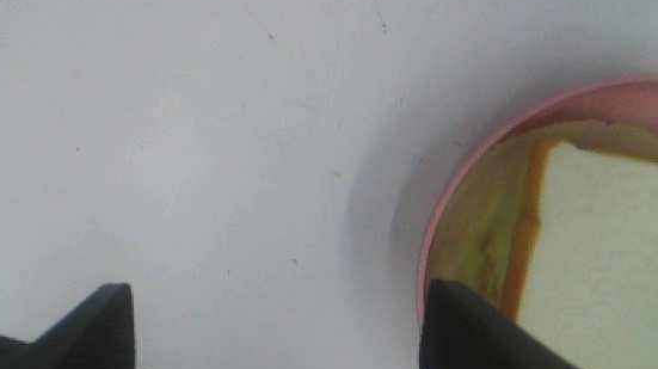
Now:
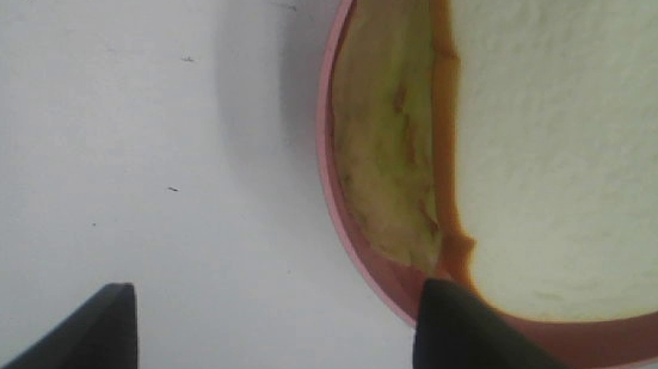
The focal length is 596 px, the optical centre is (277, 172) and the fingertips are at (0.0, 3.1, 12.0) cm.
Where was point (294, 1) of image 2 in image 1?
[422, 155]
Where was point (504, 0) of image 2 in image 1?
[578, 194]
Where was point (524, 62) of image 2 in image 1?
[584, 238]
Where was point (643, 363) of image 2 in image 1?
out of view
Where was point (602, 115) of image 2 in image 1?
[633, 288]
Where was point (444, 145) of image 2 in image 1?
[516, 279]
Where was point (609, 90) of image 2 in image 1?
[641, 272]
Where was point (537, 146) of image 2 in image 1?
[583, 298]
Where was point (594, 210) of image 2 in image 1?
[616, 357]
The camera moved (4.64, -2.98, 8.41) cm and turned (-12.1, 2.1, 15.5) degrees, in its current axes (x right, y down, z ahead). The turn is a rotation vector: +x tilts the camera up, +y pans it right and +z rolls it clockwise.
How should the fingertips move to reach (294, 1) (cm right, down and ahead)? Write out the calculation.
Match in image 1: (422, 155)
Lens distortion: small
Without the rotation = (422, 155) rotated by (12.1, -2.1, -15.5) degrees = (377, -8)
Disparity in x = 377 - 294 = 83 px
Pixels from centre = 377 - 277 = 100 px
Depth = (focal length * move right - pixels from centre * move ahead) / disparity = (596 * 4.64 - 100 * 8.41) / 83 = (2765.44 - 841) / 83 = 1924.44 / 83 = 23.2 cm
Right of the camera = (x - centre x) * depth / focal length = (294 - 277) * 23.2 / 596 = 0.7 cm
Down from the camera = (y - centre y) * depth / focal length = (1 - 172) * 23.2 / 596 = -6.7 cm
From the fingertips = (right, down, depth) - fingertips = (0.7, -6.7, 23.2) - (0.0, 3.1, 12.0) = (0.7, -9.8, 11.2) cm
Between the fingers? no
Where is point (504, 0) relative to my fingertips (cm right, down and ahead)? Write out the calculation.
Match in image 1: (578, 194)
Lens distortion: small
Without the rotation = (578, 194) rotated by (12.1, -2.1, -15.5) degrees = (537, -11)
Disparity in x = 537 - 504 = 33 px
Pixels from centre = 537 - 277 = 260 px
Depth = (focal length * move right - pixels from centre * move ahead) / disparity = (596 * 4.64 - 260 * 8.41) / 33 = (2765.44 - 2186.6) / 33 = 578.84 / 33 = 17.5 cm
Right of the camera = (x - centre x) * depth / focal length = (504 - 277) * 17.5 / 596 = 6.7 cm
Down from the camera = (y - centre y) * depth / focal length = (0 - 172) * 17.5 / 596 = -5.1 cm
From the fingertips = (right, down, depth) - fingertips = (6.7, -5.1, 17.5) - (0.0, 3.1, 12.0) = (6.7, -8.2, 5.5) cm
Between the fingers? no
